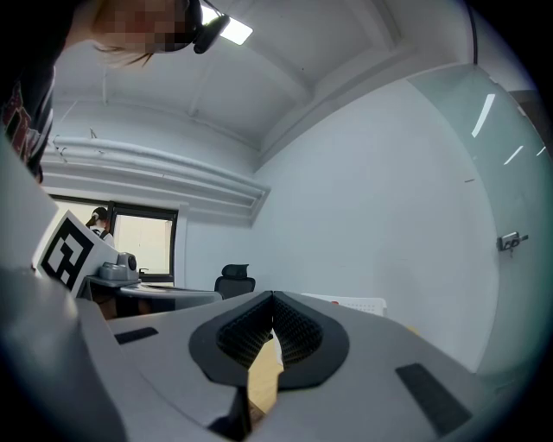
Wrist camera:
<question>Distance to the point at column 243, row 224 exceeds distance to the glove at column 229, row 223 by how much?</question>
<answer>I can't spot any glove.</answer>
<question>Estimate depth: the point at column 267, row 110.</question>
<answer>I'd estimate 5.5 ft.</answer>
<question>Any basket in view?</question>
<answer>Yes</answer>
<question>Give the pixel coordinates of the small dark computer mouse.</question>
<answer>I don't see a small dark computer mouse.</answer>
